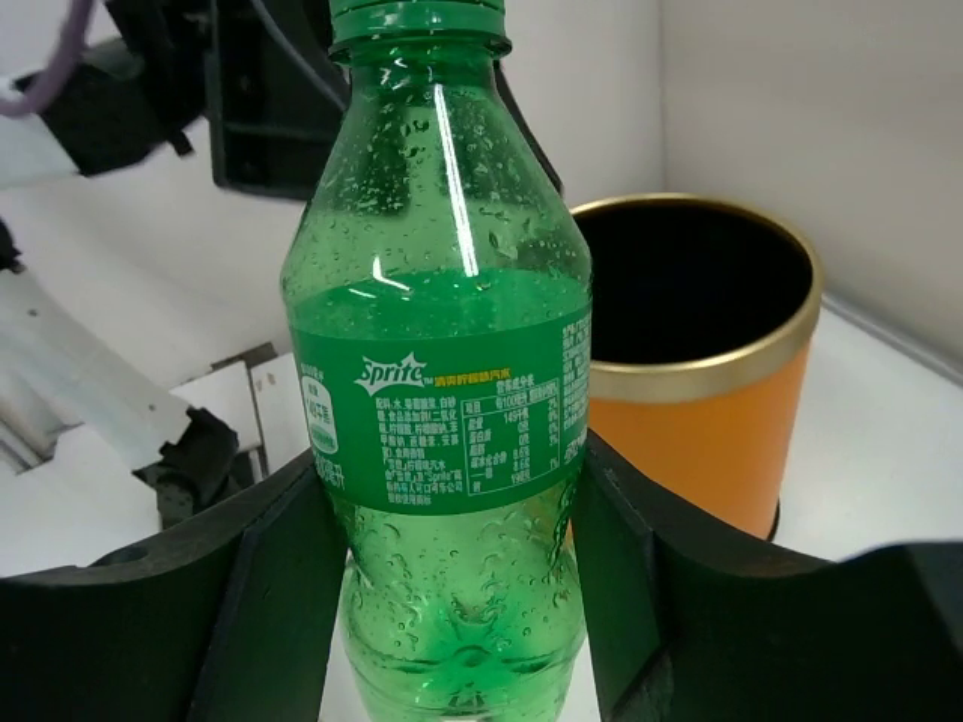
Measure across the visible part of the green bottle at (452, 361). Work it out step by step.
True span: about 5.5 cm
Opposite edges: (297, 361), (587, 361)
Span in the image = 587 - 297 = 290 px
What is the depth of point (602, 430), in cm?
38.3
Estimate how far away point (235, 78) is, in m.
0.210
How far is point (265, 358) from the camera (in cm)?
89.2
